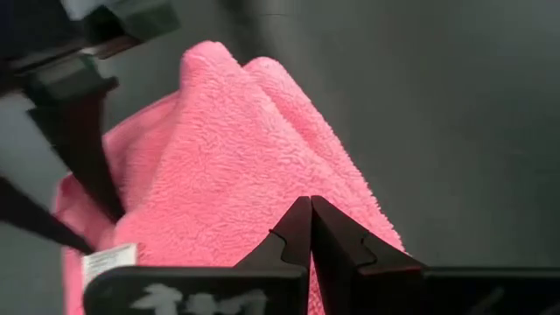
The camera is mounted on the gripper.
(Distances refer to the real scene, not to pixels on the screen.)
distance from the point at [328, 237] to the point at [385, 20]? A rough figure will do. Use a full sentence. Going straight from the point at [328, 237] to the point at [385, 20] covers 16 cm.
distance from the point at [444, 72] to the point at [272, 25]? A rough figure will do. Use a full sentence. Going straight from the point at [444, 72] to the point at [272, 25] covers 12 cm.
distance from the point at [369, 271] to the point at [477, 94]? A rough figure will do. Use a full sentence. Going straight from the point at [369, 271] to the point at [477, 94] covers 14 cm.
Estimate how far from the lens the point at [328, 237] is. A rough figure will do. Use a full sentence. The image puts the point at [328, 237] at a depth of 8 cm.
